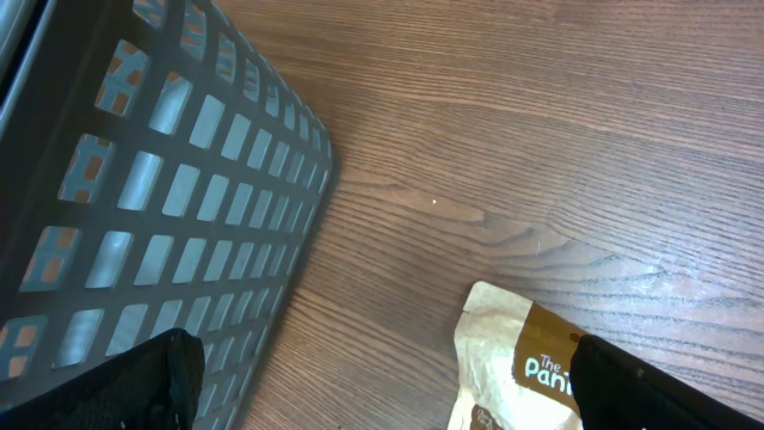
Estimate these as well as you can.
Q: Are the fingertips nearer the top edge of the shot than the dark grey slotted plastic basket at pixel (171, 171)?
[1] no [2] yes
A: 1
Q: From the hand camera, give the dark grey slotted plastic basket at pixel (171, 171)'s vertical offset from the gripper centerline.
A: 1.3 cm up
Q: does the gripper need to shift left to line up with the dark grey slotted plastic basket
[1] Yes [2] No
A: 1
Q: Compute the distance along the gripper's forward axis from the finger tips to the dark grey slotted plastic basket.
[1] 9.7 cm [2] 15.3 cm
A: 1
